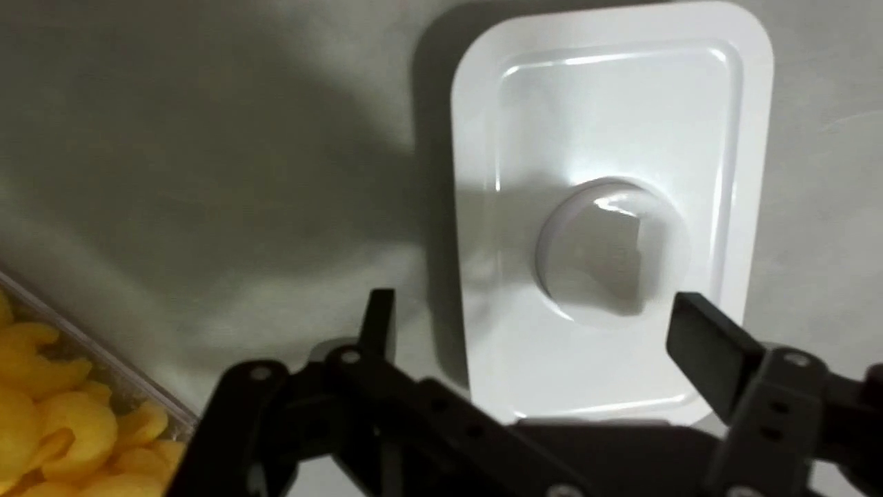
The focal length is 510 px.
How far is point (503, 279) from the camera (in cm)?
21.6
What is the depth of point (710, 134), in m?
0.193
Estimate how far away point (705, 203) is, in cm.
20.4
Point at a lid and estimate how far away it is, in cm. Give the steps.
Pixel: (614, 117)
Endpoints: (455, 207), (758, 214)
Apparent span = sqrt((758 - 455)^2 + (214 - 207)^2) = 303 px
Actual span ≈ 12.3 cm
Distance = focal length * actual span / apparent span = 510 * 12.3 / 303 = 20.7 cm
